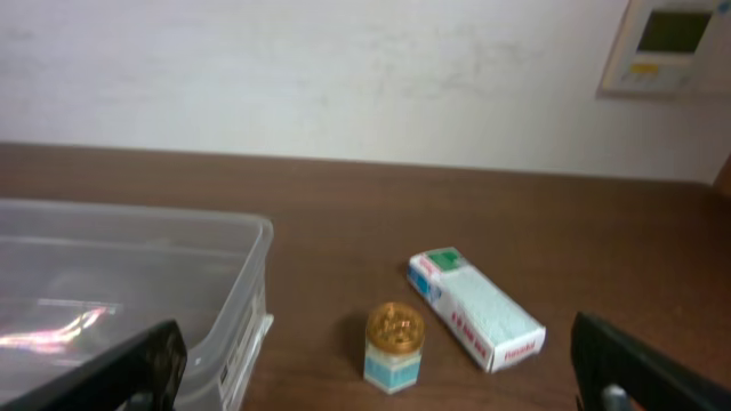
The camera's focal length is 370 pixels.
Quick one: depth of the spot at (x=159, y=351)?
about 7.7 centimeters
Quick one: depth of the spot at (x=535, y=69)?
about 54.1 centimeters
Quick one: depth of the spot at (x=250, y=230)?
about 28.2 centimeters
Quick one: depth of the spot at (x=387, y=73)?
about 55.4 centimeters
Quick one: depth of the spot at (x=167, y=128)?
about 61.3 centimeters
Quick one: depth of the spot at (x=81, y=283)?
about 31.9 centimeters
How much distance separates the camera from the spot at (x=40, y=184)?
about 50.6 centimeters
